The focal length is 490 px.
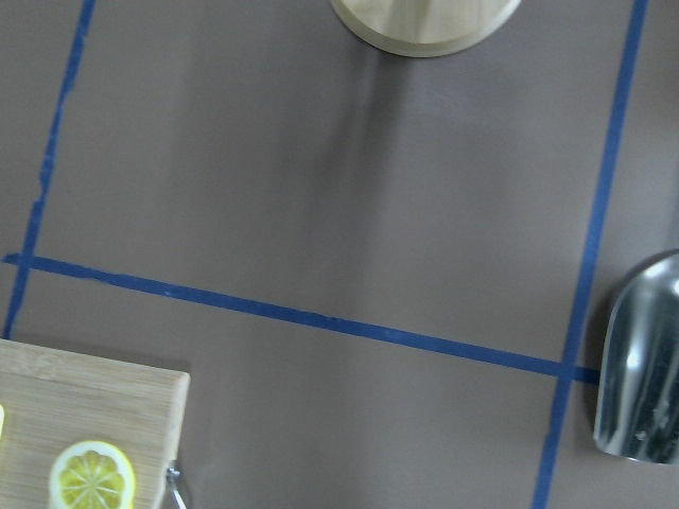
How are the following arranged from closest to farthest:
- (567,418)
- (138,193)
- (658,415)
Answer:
1. (658,415)
2. (567,418)
3. (138,193)

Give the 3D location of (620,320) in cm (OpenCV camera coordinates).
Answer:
(17.5, 4.3, 30.7)

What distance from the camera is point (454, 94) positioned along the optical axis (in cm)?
35.4

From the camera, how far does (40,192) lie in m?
0.371

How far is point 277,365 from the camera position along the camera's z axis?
0.353 metres

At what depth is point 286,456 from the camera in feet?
1.147

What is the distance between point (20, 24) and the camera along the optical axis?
1.240 ft

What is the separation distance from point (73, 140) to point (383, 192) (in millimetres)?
237

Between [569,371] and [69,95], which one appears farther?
[69,95]

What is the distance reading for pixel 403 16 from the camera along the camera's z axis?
1.136ft

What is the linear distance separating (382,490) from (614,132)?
301 mm

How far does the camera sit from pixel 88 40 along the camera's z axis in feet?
1.226

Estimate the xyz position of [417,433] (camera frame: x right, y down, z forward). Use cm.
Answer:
(5.4, 12.7, 34.5)

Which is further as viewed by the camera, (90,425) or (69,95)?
(69,95)

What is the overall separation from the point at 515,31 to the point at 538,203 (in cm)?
12.6

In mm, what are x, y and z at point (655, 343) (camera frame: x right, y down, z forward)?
(198, 57, 309)

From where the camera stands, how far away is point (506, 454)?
1.116 feet

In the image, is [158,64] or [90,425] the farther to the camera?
[158,64]

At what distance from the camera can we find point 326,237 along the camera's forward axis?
0.355 meters

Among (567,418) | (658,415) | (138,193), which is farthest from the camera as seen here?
(138,193)

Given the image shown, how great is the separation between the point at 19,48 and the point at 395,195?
1.021 ft

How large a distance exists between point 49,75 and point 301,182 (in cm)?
21.3

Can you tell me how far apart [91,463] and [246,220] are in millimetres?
198
